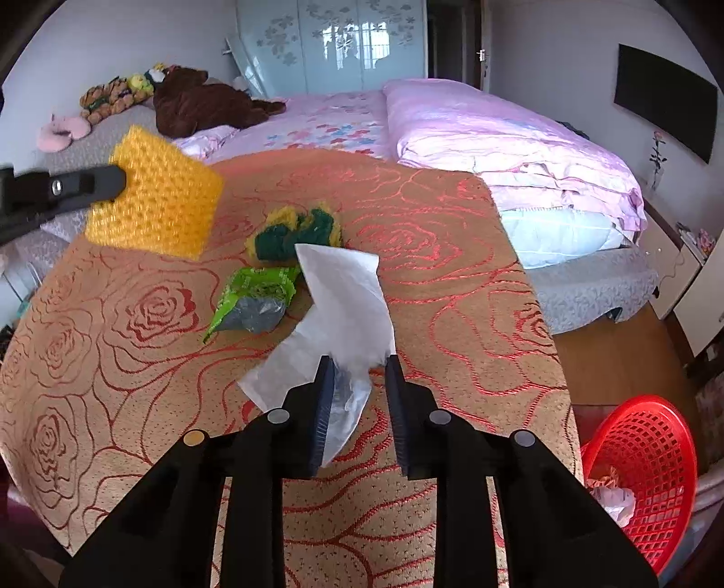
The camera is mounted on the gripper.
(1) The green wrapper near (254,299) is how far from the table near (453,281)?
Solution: About 12.1 cm, straight-line.
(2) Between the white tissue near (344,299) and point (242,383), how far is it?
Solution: Roughly 7.0 cm.
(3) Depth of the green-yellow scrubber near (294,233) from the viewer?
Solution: 17.5 cm.
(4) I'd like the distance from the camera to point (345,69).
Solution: Depth: 252.6 cm.
